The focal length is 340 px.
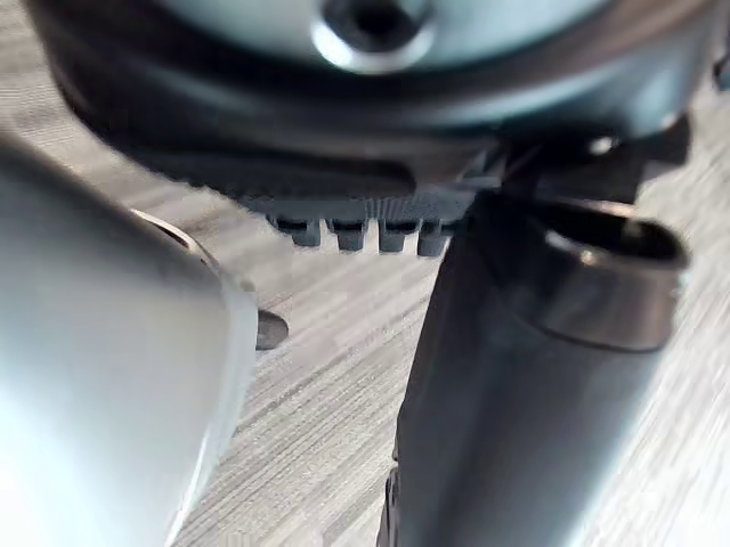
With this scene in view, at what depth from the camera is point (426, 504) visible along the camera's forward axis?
6.5 cm

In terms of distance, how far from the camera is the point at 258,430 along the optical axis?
1.825 feet

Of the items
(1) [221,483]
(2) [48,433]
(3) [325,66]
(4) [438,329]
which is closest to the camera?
(3) [325,66]

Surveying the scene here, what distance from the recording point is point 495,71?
1.58 inches

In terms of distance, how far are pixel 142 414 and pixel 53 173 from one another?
3.42 inches

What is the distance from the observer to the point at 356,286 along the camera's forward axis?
646 millimetres

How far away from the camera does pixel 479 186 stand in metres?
0.05

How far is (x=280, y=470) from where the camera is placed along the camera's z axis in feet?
1.87

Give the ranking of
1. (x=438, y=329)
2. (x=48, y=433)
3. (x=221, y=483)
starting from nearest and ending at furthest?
1. (x=438, y=329)
2. (x=48, y=433)
3. (x=221, y=483)

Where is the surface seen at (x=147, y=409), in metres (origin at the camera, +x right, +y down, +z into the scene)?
(-0.089, 0.045, 0.130)

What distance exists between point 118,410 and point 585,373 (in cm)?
14.4

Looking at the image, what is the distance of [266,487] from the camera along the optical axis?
559 millimetres

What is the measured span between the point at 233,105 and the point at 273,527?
0.68 metres

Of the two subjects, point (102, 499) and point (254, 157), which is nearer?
point (254, 157)

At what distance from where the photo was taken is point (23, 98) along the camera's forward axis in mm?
443

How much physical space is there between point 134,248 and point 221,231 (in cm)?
45.5

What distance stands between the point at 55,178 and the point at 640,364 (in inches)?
5.99

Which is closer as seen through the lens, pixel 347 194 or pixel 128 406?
pixel 347 194

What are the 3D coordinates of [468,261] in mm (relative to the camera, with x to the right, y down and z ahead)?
(14, -5, 55)

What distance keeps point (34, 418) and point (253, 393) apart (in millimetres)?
490

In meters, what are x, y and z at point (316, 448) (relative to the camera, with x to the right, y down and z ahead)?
(-0.111, 0.276, 0.599)

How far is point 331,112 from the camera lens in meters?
0.04
